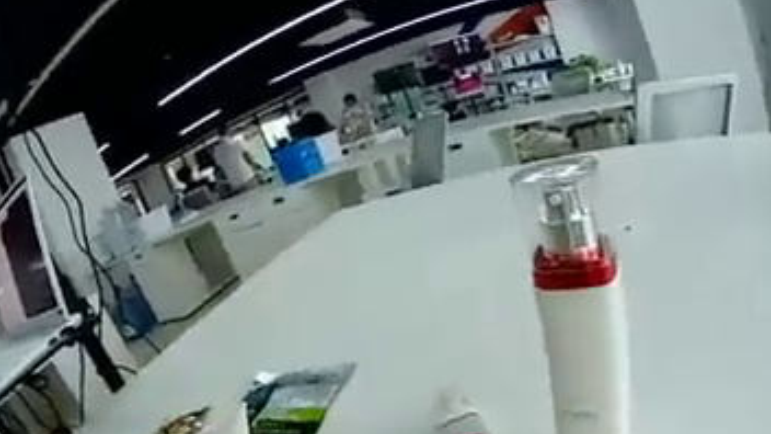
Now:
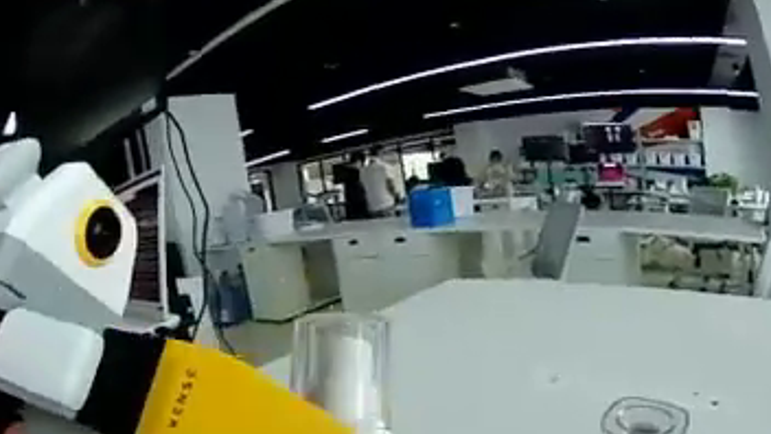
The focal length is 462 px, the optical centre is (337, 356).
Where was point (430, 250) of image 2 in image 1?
[309, 201]
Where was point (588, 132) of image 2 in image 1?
[437, 51]
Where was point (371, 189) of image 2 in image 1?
[232, 170]
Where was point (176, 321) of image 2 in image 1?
[78, 319]
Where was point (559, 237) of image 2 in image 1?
[431, 147]
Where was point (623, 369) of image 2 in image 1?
[526, 228]
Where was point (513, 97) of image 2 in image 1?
[356, 38]
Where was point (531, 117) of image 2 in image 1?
[377, 53]
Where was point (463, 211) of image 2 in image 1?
[332, 157]
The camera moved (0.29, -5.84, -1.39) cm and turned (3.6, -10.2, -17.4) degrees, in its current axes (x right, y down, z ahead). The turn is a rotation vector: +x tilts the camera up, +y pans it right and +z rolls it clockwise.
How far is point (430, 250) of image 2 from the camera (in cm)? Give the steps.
In image 1: (309, 201)
Lens distortion: small
Without the rotation = (309, 201) rotated by (-3.6, 10.2, 17.4) degrees = (433, 242)
Parallax in y = 242 - 250 = -8 px, too small to triangulate
Depth by eye ≈ 274.5 cm
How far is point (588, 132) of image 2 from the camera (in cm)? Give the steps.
In image 1: (437, 51)
Lens distortion: too large to triangulate
Depth by eye ≈ 409.5 cm
